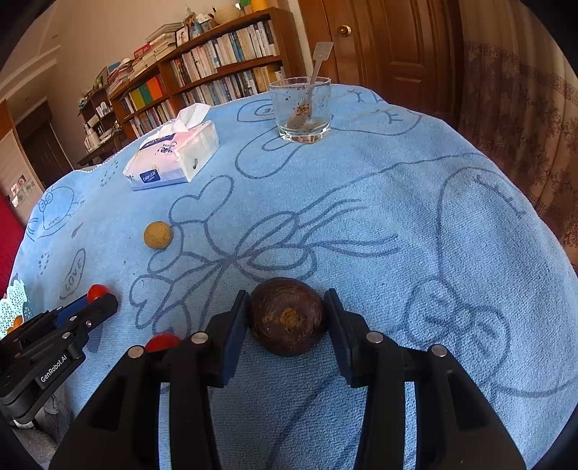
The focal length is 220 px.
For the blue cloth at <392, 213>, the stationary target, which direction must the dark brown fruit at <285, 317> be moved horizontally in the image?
Right
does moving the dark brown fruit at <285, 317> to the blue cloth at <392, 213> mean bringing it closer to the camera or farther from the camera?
Farther
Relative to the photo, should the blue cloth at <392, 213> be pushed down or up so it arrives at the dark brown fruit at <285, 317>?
Down
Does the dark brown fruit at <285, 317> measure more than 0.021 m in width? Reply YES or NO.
YES
